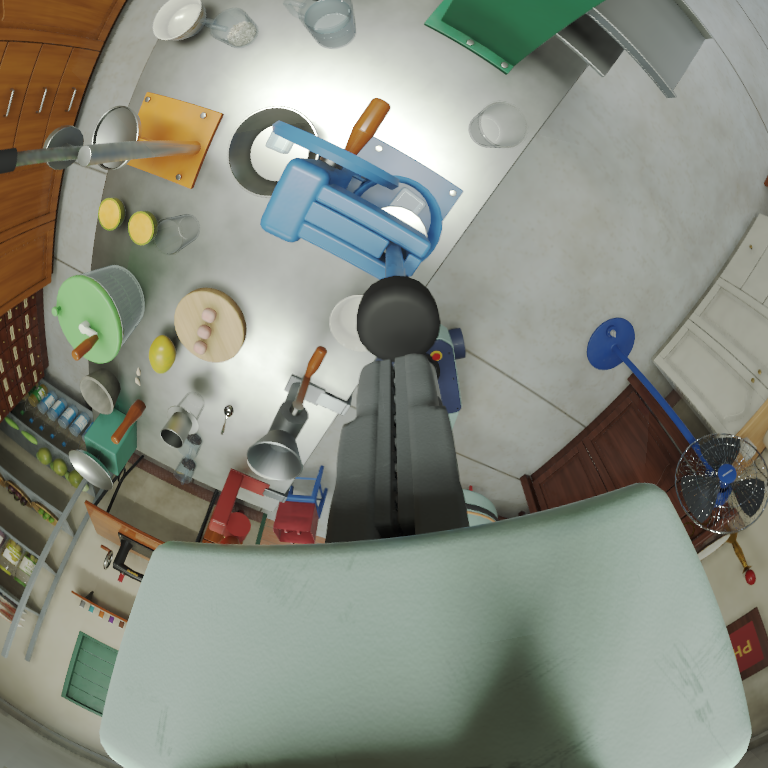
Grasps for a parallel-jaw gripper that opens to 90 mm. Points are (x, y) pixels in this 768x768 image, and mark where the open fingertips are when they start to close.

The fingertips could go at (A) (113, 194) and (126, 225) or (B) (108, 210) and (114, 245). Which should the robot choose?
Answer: A

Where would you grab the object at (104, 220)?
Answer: [[114, 192], [120, 230]]

